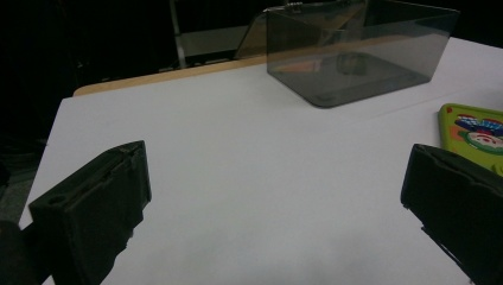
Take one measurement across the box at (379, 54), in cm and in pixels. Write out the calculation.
Physical size ≈ 25.6 cm
Endpoints: (267, 54), (441, 54)
Size in the image = 441 − 267 = 174 px
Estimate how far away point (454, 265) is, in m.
0.17
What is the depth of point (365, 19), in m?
0.49
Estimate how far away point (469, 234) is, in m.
0.07
